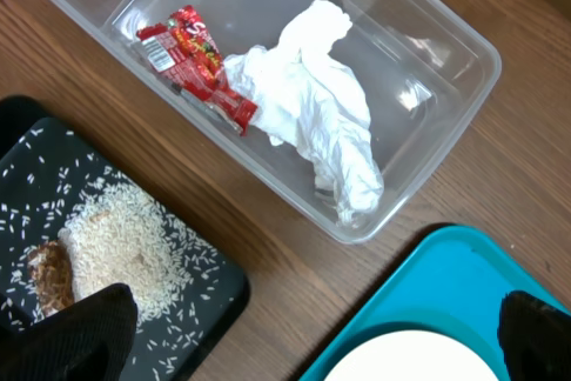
Would a 0.1 m advance of the TCP along its approach vector fall short of the teal tray at [442, 294]?
a) No b) Yes
-> b) Yes
Would a 0.07 m advance of the TCP along its approach vector fall short of the white plate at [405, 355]?
a) Yes b) No
-> a) Yes
Would a 0.12 m advance of the TCP along its approach vector fall short of the black tray at [51, 149]?
a) No b) Yes
-> b) Yes
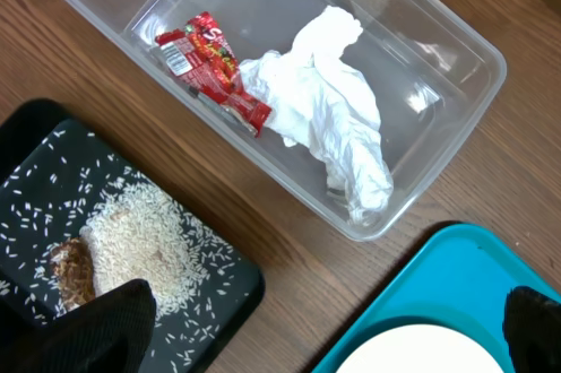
Would a 0.5 m advance of the TCP along its approach vector fall short of the red wrapper?
a) No b) Yes
-> a) No
Would a 0.1 m advance of the TCP along its approach vector fall short of the teal tray at [447, 292]?
a) No b) Yes
-> b) Yes
Would a 0.13 m advance of the TCP along its approach vector fall short of the black tray at [29, 159]?
a) No b) Yes
-> b) Yes
